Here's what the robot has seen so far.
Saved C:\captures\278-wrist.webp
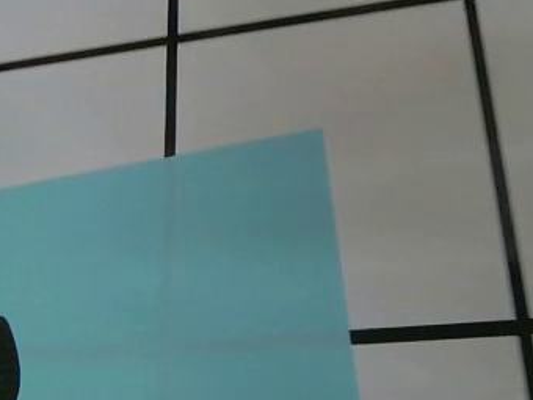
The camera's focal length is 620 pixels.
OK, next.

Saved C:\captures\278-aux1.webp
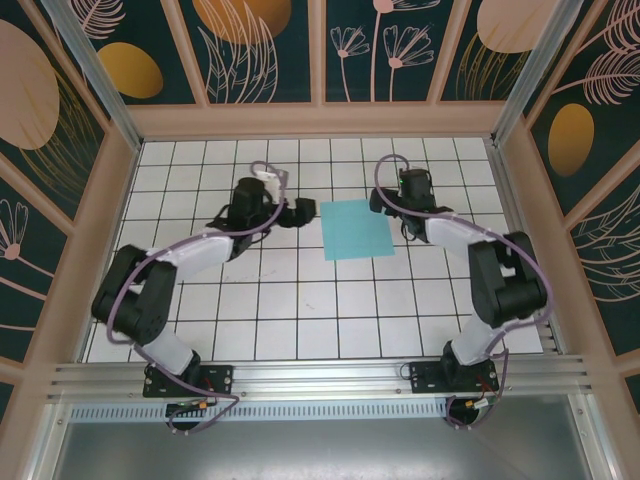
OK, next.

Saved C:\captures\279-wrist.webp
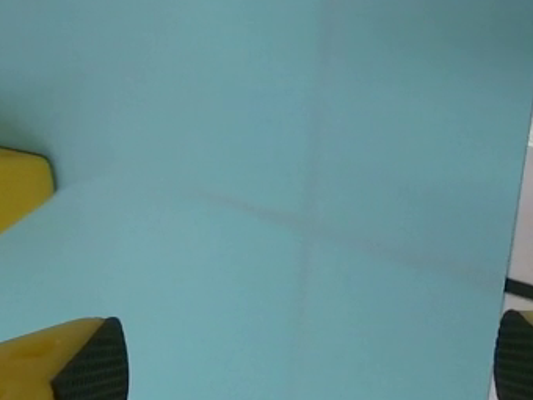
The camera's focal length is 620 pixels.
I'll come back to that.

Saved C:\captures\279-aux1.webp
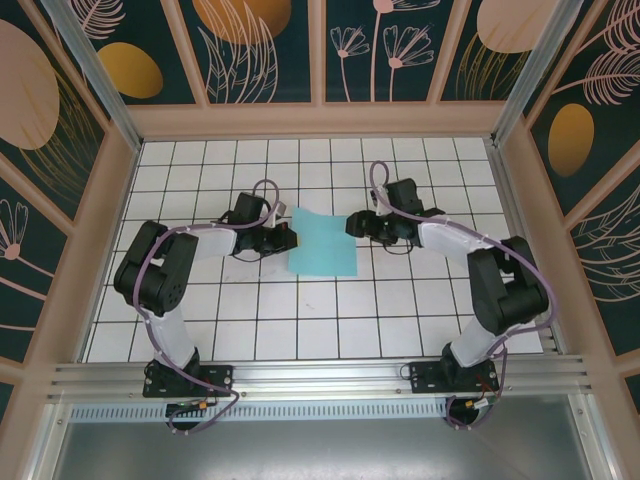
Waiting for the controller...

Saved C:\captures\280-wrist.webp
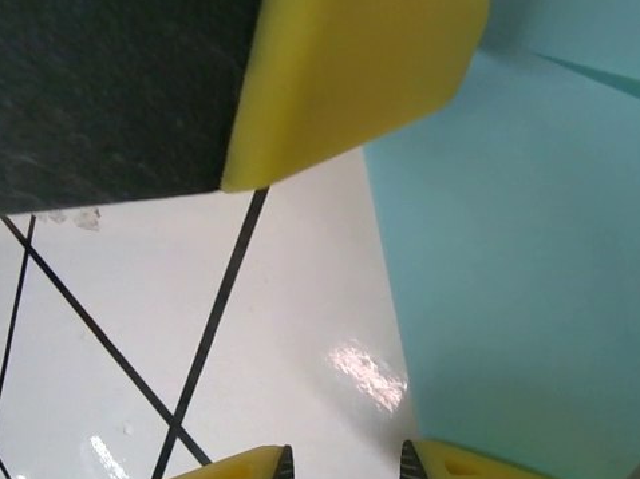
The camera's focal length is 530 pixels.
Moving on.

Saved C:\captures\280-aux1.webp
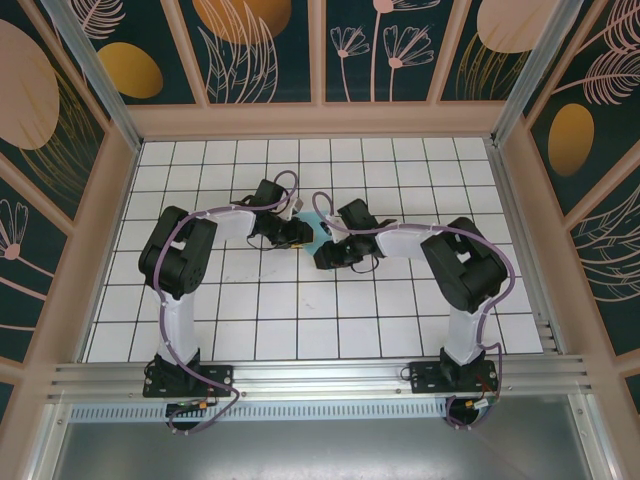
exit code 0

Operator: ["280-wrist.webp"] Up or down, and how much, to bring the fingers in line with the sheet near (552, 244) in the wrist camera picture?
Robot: 0.040 m up.
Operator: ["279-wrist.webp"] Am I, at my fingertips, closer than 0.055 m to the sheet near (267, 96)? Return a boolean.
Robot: False
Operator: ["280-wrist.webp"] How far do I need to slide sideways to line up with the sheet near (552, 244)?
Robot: 0.032 m right.
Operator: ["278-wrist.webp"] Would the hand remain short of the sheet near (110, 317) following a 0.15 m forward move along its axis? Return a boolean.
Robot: False
